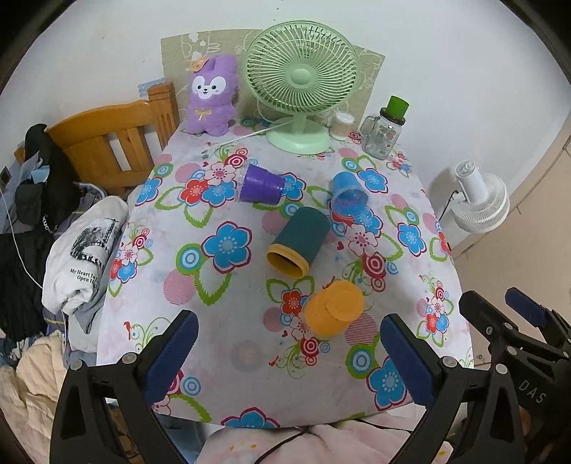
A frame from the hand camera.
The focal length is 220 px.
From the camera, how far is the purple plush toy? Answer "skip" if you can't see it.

16.7 inches

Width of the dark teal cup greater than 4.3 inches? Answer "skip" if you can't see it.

no

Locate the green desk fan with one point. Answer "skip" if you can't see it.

(301, 83)

